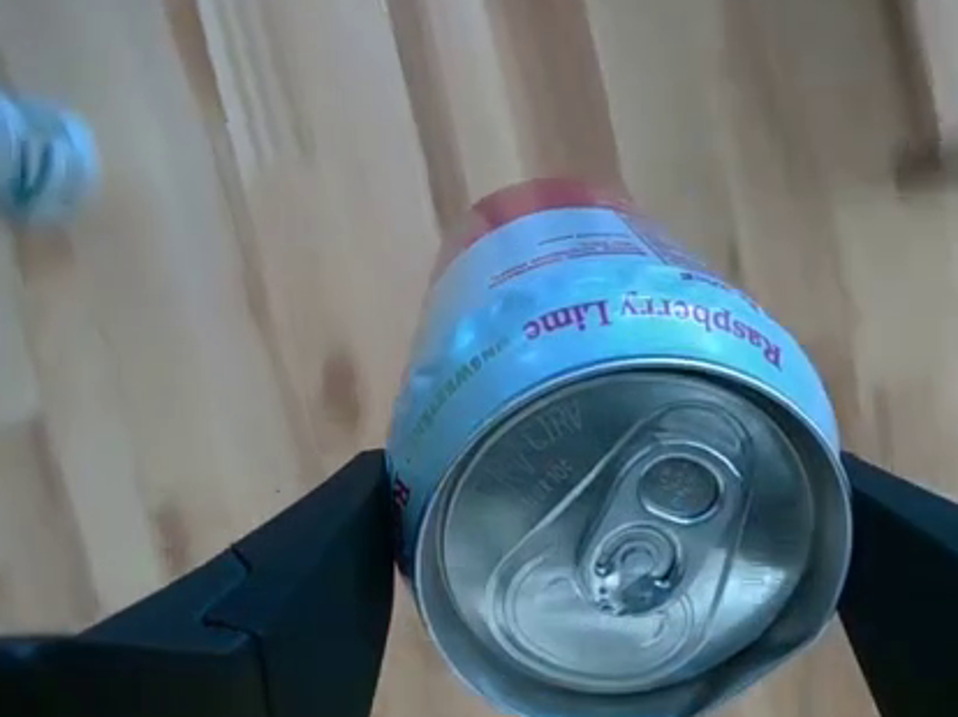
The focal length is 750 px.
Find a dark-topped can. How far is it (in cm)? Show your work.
Location: (618, 468)
Edge pixels: (394, 478), (835, 429)
Size in pixels = √((835 - 394)² + (478 - 429)²) = 444 px
Actual size ≈ 5.1 cm
Depth = focal length × actual size / size in pixels = 750 × 5.1 / 444 = 8.6 cm
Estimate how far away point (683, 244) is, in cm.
33.9
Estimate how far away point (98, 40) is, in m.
0.356
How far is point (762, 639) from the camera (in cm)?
9.5
